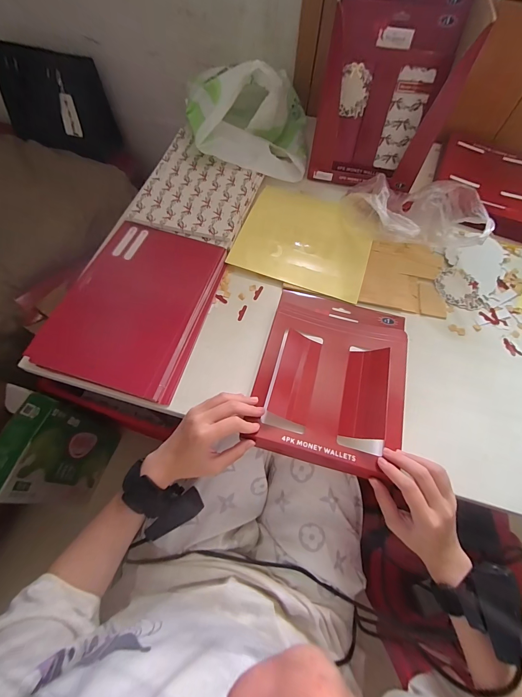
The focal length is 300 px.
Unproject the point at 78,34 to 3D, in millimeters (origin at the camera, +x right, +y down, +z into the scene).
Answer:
(-408, -705, 676)

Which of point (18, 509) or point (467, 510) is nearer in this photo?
point (467, 510)

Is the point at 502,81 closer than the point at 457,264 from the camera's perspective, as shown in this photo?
No

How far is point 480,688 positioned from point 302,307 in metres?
0.458

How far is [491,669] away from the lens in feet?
0.939

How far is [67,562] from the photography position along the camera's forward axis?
0.344m

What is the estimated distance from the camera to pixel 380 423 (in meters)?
0.366

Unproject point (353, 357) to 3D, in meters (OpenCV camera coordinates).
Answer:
(0.133, 0.012, 0.426)

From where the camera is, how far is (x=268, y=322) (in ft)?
1.475

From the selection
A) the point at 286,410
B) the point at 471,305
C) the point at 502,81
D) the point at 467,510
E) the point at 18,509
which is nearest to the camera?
the point at 286,410

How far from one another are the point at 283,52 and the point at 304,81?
6.7 cm

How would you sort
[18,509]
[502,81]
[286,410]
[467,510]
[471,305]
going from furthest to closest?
[18,509] → [502,81] → [467,510] → [471,305] → [286,410]

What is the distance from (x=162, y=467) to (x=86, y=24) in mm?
951

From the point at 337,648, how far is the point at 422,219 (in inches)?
24.14

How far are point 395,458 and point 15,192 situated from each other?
0.862 m

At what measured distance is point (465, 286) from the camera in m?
0.486

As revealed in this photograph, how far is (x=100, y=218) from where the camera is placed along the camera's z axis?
2.381ft

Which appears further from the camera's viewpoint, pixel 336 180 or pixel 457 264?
pixel 336 180

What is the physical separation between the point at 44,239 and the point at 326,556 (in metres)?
0.804

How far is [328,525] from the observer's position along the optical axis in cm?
39.1

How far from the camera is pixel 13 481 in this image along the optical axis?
0.530 m

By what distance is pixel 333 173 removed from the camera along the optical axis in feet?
1.940

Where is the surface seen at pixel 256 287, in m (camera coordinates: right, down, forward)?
(-0.006, -0.097, 0.482)
